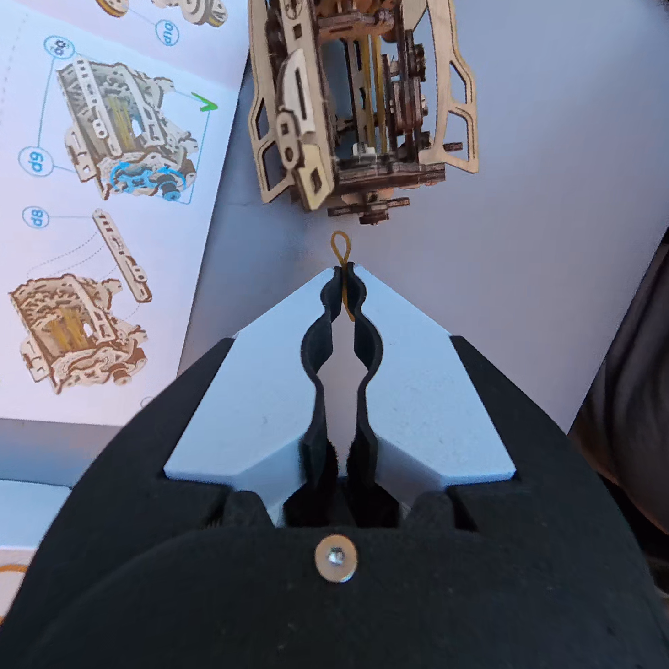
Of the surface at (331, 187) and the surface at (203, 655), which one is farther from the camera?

surface at (331, 187)

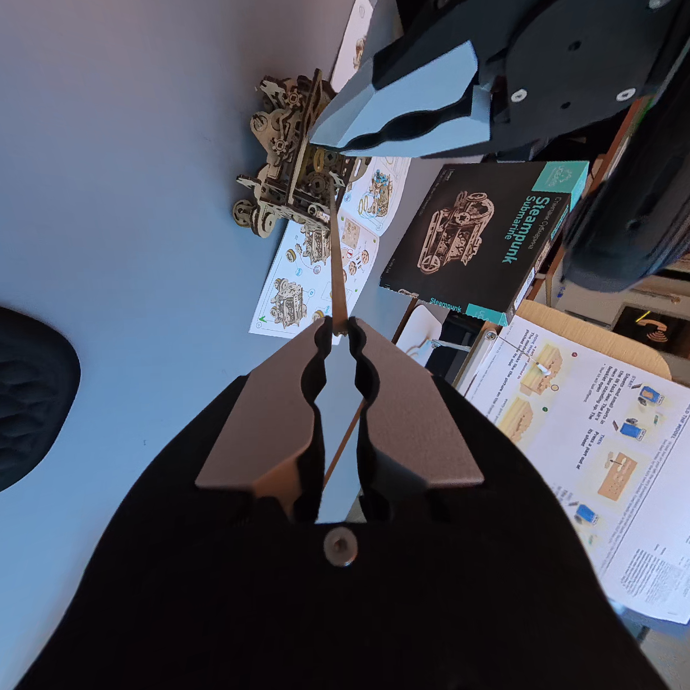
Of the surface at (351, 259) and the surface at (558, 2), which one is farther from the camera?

surface at (351, 259)

